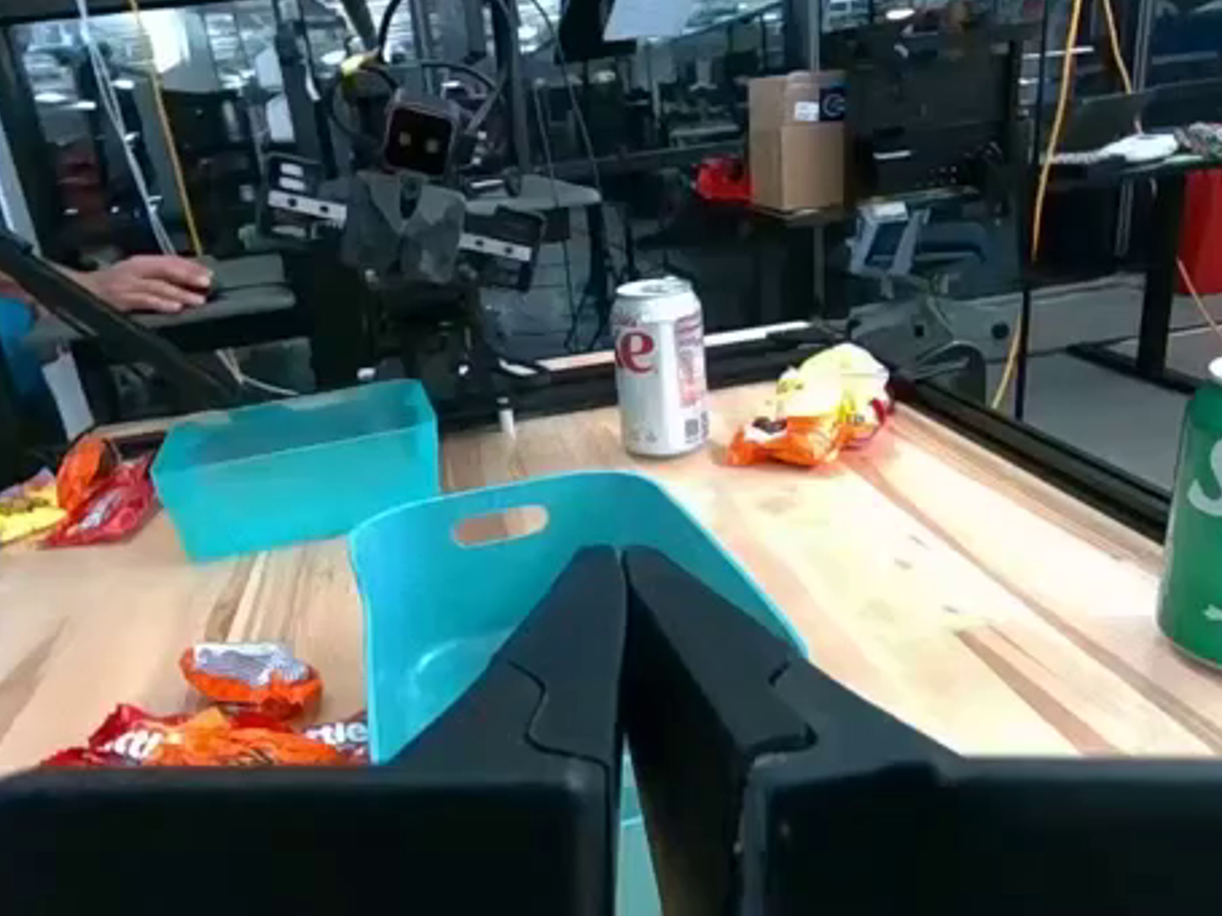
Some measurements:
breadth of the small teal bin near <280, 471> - 18 centimeters
